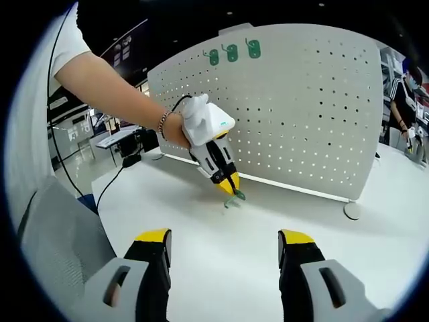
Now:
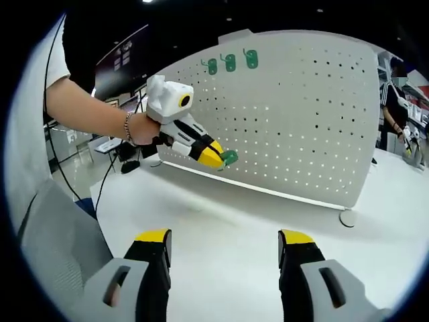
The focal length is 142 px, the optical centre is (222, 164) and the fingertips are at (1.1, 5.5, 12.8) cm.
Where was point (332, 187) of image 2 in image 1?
[337, 178]
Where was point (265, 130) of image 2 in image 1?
[269, 120]
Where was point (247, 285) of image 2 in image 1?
[249, 281]
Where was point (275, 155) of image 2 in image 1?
[279, 146]
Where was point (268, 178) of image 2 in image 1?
[272, 169]
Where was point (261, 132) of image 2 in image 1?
[264, 122]
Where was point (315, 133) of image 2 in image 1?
[319, 123]
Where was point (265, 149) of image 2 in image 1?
[268, 139]
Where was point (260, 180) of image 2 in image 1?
[263, 171]
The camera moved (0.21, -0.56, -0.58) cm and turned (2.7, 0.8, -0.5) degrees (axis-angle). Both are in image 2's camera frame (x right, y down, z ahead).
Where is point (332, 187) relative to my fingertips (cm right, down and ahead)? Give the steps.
Same point in image 1: (337, 178)
Lens distortion: too large to triangulate
Depth by eye ≈ 24.1 cm
Right of the camera ≈ 24.2 cm
Down from the camera ≈ 5.0 cm
Offset = (right, down, depth) − fingertips = (24.2, 5.0, 24.1) − (1.1, 5.5, 12.8) = (23.1, -0.5, 11.3) cm
Between the fingers? no
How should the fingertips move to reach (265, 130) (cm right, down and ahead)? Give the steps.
Same point in image 1: (269, 120)
Lens distortion: small
Without the rotation = (269, 120) rotated by (-2.7, -0.8, 0.5) degrees = (267, 128)
Shift in x = 267 − 265 = 2 px, too small to triangulate
Depth by eye ≈ 28.8 cm
Right of the camera ≈ 9.2 cm
Down from the camera ≈ -7.4 cm
Offset = (right, down, depth) − fingertips = (9.2, -7.4, 28.8) − (1.1, 5.5, 12.8) = (8.1, -12.9, 16.0) cm
Between the fingers? no
